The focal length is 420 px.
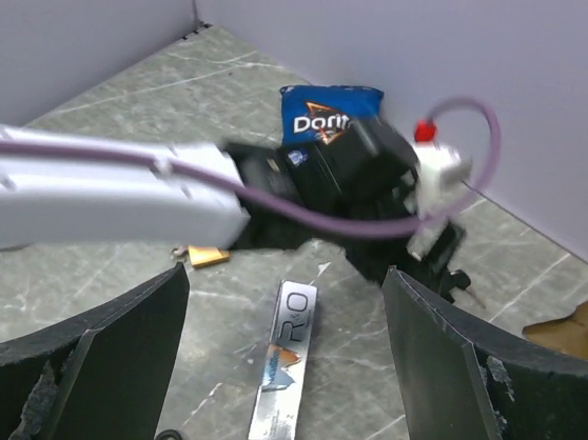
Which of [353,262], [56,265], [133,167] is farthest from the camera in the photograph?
[56,265]

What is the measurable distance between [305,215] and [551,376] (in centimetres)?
26.2

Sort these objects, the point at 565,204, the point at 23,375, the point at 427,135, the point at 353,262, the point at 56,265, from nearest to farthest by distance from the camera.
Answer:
the point at 23,375
the point at 427,135
the point at 353,262
the point at 56,265
the point at 565,204

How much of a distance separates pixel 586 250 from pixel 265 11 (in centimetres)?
67.0

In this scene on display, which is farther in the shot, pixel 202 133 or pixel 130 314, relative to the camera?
pixel 202 133

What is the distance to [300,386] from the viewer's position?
45.6 cm

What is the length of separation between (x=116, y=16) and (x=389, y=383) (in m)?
0.726

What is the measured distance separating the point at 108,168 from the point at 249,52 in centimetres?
65.1

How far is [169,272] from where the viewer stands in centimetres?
13.6

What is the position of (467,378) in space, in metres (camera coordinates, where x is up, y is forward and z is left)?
(-0.028, 0.073, -0.031)

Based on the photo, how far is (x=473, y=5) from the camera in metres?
0.520

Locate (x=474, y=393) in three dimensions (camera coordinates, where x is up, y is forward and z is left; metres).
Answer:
(-0.030, 0.070, -0.031)

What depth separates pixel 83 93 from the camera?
2.443 ft

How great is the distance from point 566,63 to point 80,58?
72.6 cm

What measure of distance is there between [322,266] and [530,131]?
0.347 metres

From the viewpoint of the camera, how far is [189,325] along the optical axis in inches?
20.38

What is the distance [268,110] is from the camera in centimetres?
73.5

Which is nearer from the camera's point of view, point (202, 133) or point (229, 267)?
point (229, 267)

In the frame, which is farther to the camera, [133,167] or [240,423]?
[240,423]

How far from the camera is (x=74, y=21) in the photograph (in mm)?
660

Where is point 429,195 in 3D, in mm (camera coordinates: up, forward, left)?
(23, 388, -127)

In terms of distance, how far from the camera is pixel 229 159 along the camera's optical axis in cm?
30.2

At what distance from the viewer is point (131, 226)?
9.83 inches
